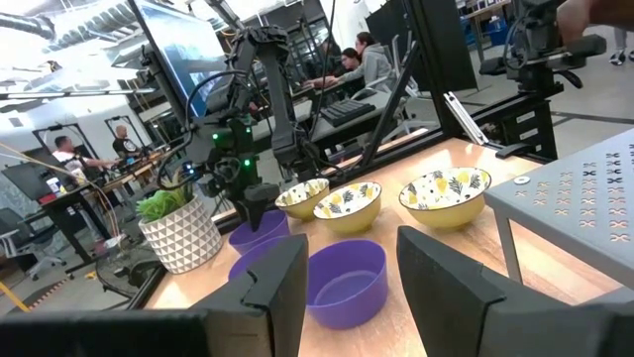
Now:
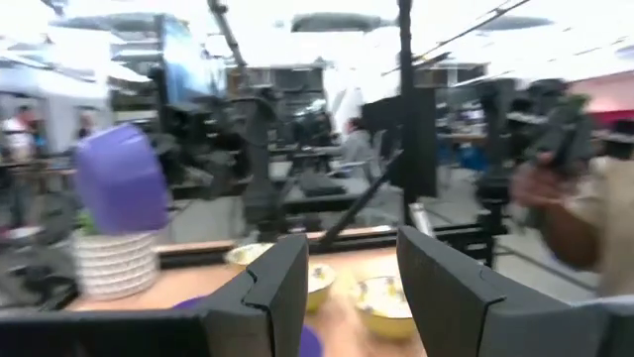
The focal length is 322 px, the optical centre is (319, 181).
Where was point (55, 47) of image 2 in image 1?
[64, 70]
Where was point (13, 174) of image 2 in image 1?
[84, 196]
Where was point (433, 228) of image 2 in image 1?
[473, 114]
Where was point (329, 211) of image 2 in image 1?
[365, 133]
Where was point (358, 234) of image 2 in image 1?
[396, 145]
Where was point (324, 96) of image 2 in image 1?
[327, 22]
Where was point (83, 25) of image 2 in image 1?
[72, 40]
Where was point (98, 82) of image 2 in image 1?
[113, 91]
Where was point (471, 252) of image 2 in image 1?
[519, 125]
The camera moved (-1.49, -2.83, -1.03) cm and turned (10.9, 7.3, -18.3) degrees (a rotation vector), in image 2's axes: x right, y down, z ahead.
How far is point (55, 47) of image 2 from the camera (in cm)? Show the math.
Same point in image 1: (64, 70)
Lens distortion: small
Corrected for the turn = (64, 70) rotated by (-10.9, -7.3, 18.3) degrees = (55, 44)
Disparity in y = 44 - 47 = -3 px, too small to triangulate
Depth by eye ~ 401.4 cm
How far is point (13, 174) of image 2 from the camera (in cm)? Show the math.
Same point in image 1: (84, 196)
Lens distortion: small
Corrected for the turn = (84, 196) rotated by (-10.9, -7.3, 18.3) degrees = (12, 171)
Disparity in y = 171 - 174 = -3 px, too small to triangulate
Depth by eye ~ 338.4 cm
